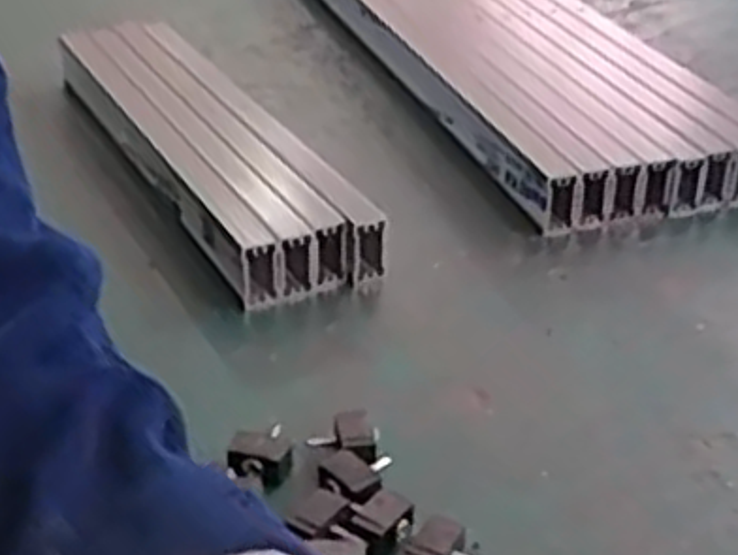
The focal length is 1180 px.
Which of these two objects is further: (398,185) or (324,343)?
(398,185)

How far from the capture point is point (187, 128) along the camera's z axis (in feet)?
1.829

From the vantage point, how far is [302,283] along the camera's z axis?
0.477 meters

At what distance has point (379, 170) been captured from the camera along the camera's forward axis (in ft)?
1.934

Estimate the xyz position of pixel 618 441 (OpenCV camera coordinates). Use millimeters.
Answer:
(85, 56, 406)

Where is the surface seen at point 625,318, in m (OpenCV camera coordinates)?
(0.102, 0.017, 0.473)

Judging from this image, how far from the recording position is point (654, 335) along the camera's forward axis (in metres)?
0.463

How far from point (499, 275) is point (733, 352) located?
100 millimetres

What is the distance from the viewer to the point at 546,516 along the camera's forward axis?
0.370m

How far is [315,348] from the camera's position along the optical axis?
1.503 feet

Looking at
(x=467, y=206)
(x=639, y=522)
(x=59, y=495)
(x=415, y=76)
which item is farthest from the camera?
(x=415, y=76)

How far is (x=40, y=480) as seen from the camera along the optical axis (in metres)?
0.210

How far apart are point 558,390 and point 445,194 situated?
15.9 centimetres

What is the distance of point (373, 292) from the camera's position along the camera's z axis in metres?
0.483

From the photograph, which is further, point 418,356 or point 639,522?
point 418,356

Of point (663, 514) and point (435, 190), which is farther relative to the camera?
point (435, 190)

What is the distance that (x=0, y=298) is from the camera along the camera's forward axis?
236 mm

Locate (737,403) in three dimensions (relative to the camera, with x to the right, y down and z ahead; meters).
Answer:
(0.131, 0.045, 0.424)

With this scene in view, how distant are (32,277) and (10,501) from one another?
0.053m

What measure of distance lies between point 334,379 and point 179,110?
192 mm

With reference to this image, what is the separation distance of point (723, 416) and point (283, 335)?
0.167 metres

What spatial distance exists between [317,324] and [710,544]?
0.176m

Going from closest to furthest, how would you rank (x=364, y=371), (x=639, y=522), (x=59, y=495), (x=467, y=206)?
(x=59, y=495) → (x=639, y=522) → (x=364, y=371) → (x=467, y=206)
